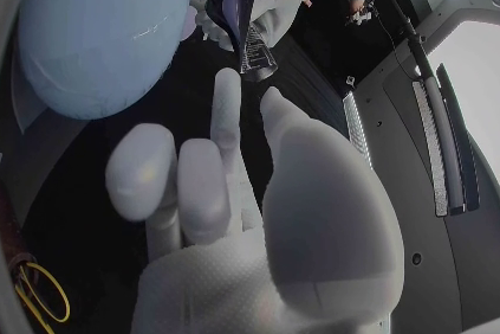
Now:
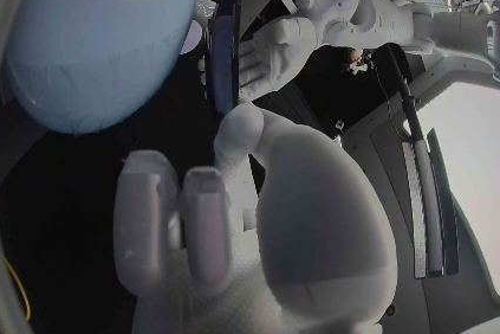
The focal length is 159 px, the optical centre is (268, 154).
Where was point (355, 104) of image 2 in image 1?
[363, 57]
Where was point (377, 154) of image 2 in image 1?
[391, 104]
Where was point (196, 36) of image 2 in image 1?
[192, 19]
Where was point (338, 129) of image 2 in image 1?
[349, 85]
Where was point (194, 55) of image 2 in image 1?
[195, 37]
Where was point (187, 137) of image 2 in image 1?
[200, 121]
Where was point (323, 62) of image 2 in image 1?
[325, 17]
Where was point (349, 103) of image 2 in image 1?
[357, 56]
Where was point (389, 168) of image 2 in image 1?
[405, 116]
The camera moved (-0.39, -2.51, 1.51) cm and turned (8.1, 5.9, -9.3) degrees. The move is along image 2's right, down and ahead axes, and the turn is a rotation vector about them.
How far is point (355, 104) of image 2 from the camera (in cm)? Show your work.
In image 1: (363, 57)
Lens distortion: too large to triangulate
Depth ≈ 277.3 cm
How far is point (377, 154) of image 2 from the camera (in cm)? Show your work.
In image 1: (391, 104)
Lens distortion: too large to triangulate
Depth ≈ 193.5 cm
